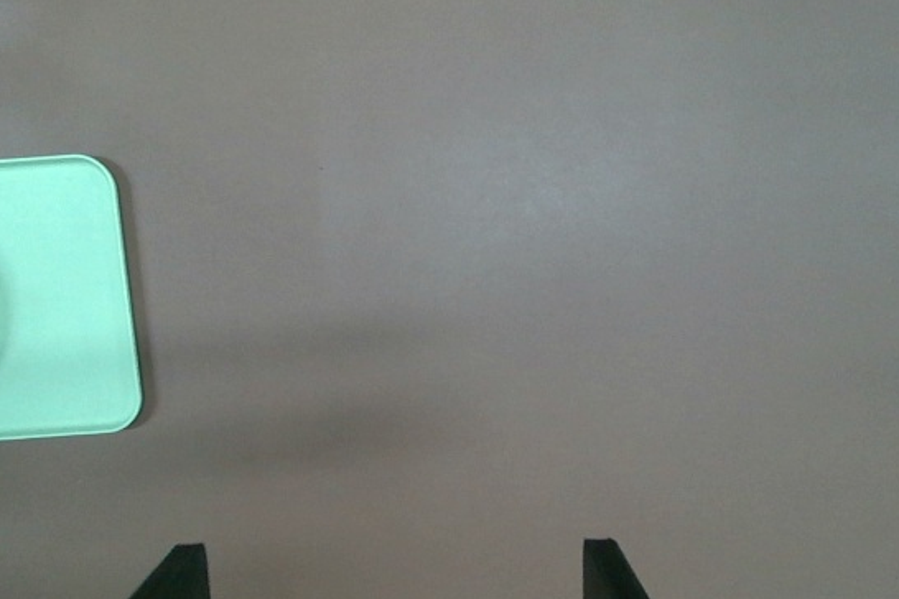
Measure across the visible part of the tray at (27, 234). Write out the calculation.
Actual size ≈ 26.8 cm
Edges: (6, 159), (26, 437)
Apparent size = √((26 - 6)² + (437 - 159)²) = 279 px
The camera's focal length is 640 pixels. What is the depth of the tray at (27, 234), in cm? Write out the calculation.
Distance = focal length · actual size / apparent size = 640 · 26.8 / 279 = 61.5 cm
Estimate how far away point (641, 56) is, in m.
0.586
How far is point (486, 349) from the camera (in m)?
0.618
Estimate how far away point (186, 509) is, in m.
0.637
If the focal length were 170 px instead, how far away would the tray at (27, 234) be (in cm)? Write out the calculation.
Distance = focal length · actual size / apparent size = 170 · 26.8 / 279 = 16.3 cm
